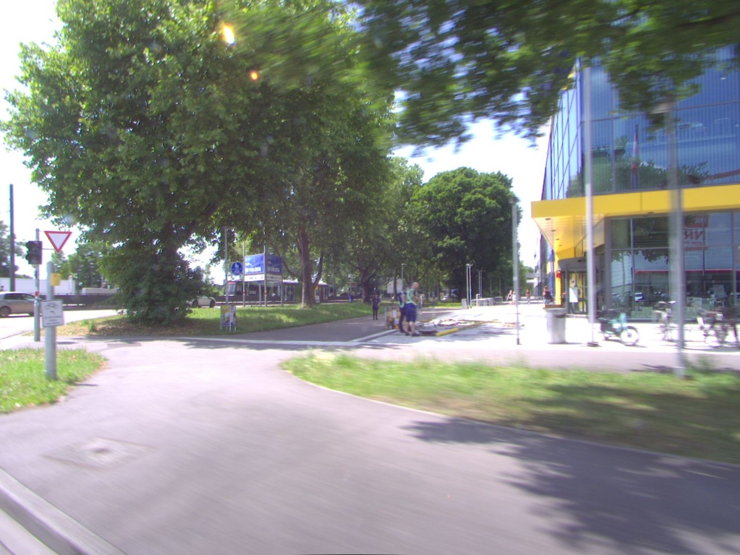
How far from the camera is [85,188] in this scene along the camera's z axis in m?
17.9

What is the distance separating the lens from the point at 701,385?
7.34 m

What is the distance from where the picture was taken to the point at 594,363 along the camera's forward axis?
10045 mm

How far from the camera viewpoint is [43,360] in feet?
31.4

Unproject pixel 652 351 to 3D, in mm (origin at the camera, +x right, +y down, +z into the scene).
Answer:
(7248, 1825, 11995)

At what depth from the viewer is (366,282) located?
215 feet

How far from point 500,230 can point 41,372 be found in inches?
2104

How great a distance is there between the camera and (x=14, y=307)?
25.8m

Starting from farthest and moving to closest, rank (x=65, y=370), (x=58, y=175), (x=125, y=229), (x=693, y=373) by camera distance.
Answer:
(x=125, y=229) > (x=58, y=175) > (x=65, y=370) > (x=693, y=373)

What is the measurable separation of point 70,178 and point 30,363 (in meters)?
10.8

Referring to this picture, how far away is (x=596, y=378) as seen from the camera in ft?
27.3

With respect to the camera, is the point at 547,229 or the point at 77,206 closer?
the point at 77,206

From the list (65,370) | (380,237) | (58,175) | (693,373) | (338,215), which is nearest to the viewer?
(693,373)

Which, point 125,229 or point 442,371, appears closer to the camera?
point 442,371

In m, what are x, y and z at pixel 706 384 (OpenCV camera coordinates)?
(4.96, 1.52, 6.91)

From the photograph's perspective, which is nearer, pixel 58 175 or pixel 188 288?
pixel 58 175

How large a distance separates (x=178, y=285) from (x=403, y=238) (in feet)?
137

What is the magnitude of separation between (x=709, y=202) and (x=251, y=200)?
1816 cm

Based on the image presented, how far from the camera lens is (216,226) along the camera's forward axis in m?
25.6

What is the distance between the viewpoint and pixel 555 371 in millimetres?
8567

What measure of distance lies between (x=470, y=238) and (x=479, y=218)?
8.13 ft

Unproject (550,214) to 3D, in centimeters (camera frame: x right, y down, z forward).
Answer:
(772, -259, 1989)

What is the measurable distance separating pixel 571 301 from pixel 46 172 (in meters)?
24.0
